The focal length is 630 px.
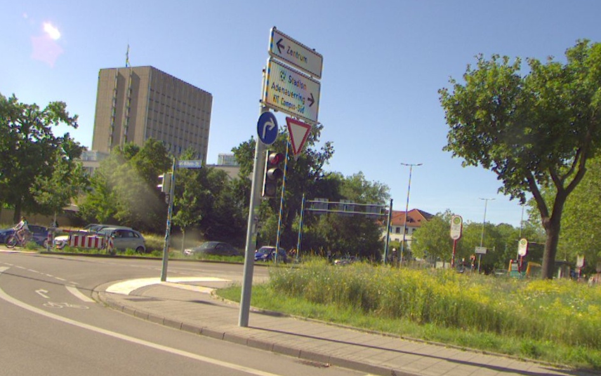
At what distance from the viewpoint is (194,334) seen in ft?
35.2

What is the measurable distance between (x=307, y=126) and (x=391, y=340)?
4.26m

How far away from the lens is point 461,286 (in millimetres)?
16652

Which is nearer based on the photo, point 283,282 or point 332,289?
point 332,289

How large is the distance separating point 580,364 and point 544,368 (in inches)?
27.9

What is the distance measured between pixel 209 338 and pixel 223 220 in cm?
6807

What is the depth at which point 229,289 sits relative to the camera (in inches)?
649

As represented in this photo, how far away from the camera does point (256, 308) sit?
13.9m

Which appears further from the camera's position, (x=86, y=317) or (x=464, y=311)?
(x=464, y=311)

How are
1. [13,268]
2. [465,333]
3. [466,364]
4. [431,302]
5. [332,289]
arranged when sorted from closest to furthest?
1. [466,364]
2. [465,333]
3. [431,302]
4. [332,289]
5. [13,268]

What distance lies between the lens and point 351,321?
1293cm

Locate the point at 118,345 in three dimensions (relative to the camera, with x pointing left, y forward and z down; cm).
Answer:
(257, 854, 214)

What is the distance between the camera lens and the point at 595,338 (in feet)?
39.5

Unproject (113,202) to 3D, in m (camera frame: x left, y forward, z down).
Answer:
(18.81, 62.10, 1.44)

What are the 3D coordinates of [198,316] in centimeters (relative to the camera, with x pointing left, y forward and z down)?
(202, 1209, 244)

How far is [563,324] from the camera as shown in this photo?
491 inches

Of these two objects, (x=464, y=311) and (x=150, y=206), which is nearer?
(x=464, y=311)

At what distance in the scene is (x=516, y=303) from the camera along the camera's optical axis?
1514 centimetres

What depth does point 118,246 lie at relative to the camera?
3537cm

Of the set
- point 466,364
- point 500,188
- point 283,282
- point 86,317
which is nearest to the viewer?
point 466,364

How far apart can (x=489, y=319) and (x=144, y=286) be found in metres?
9.06

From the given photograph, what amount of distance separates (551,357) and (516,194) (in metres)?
15.0

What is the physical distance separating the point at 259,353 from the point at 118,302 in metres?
4.81
